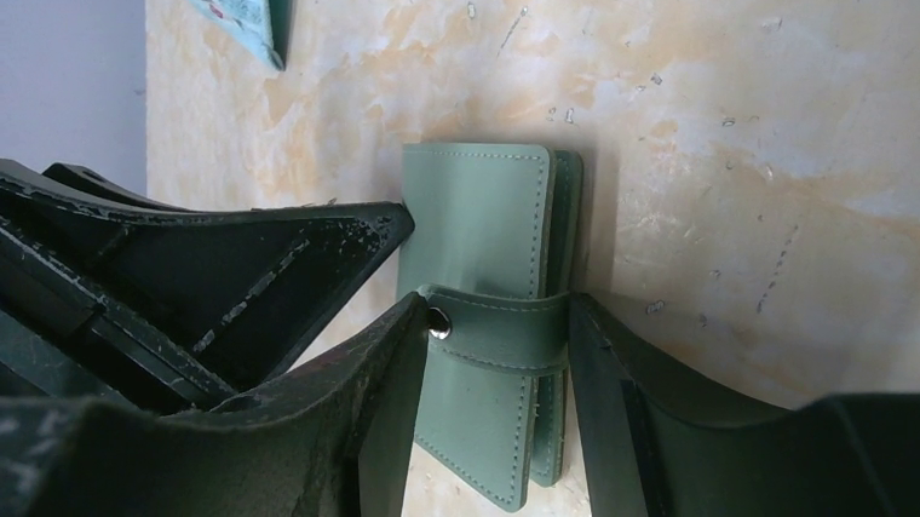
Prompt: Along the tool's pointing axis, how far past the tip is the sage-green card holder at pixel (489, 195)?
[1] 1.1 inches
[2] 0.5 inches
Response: 1

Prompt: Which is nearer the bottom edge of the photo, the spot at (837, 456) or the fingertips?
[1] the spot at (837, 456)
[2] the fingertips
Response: 1

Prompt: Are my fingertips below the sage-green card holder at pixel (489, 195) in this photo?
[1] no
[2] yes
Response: 2

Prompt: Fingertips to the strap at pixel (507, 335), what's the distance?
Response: 0.4 inches

